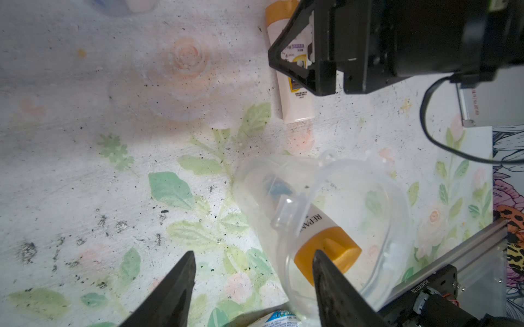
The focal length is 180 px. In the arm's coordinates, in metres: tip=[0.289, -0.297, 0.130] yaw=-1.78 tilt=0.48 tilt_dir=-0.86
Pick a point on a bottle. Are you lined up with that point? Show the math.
Bottle: at (295, 97)
Spot straight below the gripper: (224, 196)
Gap right in the image ≈ 0.077 m
Gap up in the image ≈ 0.103 m
Image right, in the arm's axes = (cos(yaw), sin(yaw)) = (cos(-1.78), sin(-1.78)) = (-0.208, -0.978)
Image up, in the arm's axes = (-sin(yaw), cos(yaw)) = (0.978, -0.208)
Move = gap right × image right + gap up × image up = 0.077 × (-0.208, -0.978) + 0.103 × (0.978, -0.208) = (0.085, -0.097) m
New position = tip + move = (0.289, -0.297) + (0.085, -0.097) = (0.374, -0.394) m
Distance to move = √(0.085² + (-0.097)²) = 0.129 m
Lined up (within 0.02 m)? 0.129 ≥ 0.02, so no
